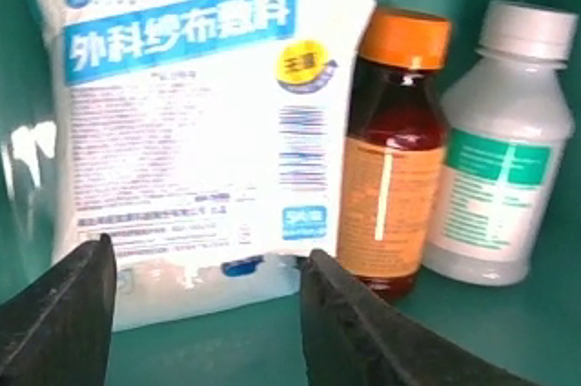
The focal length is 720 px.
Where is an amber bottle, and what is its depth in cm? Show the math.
Location: (394, 159)
Edge pixels: (344, 145), (442, 160)
Size in pixels = sqrt((442 - 344)^2 + (160 - 145)^2) = 99 px
Physical size ≈ 3.4 cm
Distance = focal length * physical size / size in pixels = 720 * 3.4 / 99 = 24.7 cm
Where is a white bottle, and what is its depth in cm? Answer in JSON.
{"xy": [499, 168], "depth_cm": 24.5}
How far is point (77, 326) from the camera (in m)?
0.12
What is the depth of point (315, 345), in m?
0.13
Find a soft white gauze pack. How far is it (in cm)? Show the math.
Location: (172, 86)
Edge pixels: (58, 120), (348, 94)
Size in pixels = sqrt((348 - 58)^2 + (120 - 94)^2) = 291 px
Physical size ≈ 8.8 cm
Distance = focal length * physical size / size in pixels = 720 * 8.8 / 291 = 21.8 cm
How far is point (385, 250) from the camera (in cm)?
24.6
